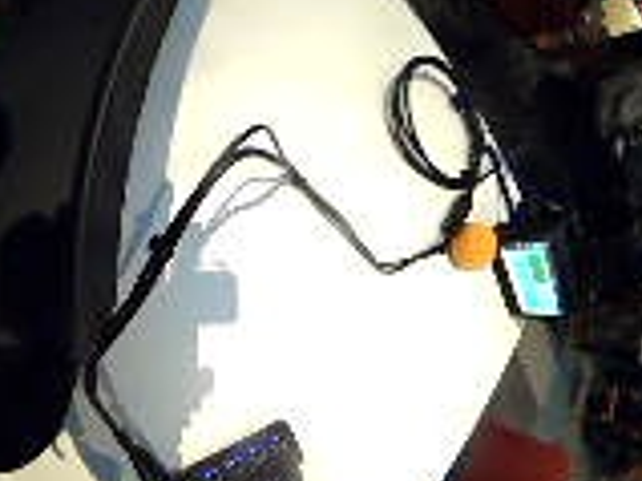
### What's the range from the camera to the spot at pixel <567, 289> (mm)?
312 millimetres

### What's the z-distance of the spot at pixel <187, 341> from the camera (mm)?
210 millimetres

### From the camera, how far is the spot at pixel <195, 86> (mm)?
237 millimetres

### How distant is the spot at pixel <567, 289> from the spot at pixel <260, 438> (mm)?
393 millimetres

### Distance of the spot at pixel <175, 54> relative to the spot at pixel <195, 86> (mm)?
39 millimetres

